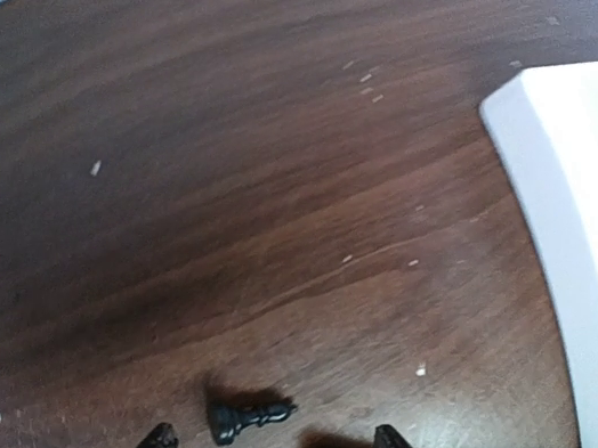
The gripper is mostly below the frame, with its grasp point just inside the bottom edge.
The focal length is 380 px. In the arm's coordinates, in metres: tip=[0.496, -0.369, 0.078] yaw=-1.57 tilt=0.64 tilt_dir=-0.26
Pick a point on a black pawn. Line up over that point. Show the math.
Black pawn: pixel (227, 420)
Spot straight below the gripper: (246, 398)
Error right in the picture ≈ -0.008 m
Error up in the picture ≈ -0.010 m
Picture right, in the arm's axes = (cos(yaw), sin(yaw)) = (cos(-1.57), sin(-1.57)) = (0.001, -1.000)
Picture up, in the arm's axes = (-sin(yaw), cos(yaw)) = (1.000, 0.001)
Move = error right * picture right + error up * picture up = -0.008 * (0.001, -1.000) + (-0.010) * (1.000, 0.001) = (-0.010, 0.008) m
Goal = tip + move = (0.496, -0.369) + (-0.010, 0.008) = (0.486, -0.361) m
Distance to move = sqrt((-0.010)^2 + 0.008^2) = 0.013 m
Lined up before the move (within 0.02 m)? 0.013 < 0.02, so yes
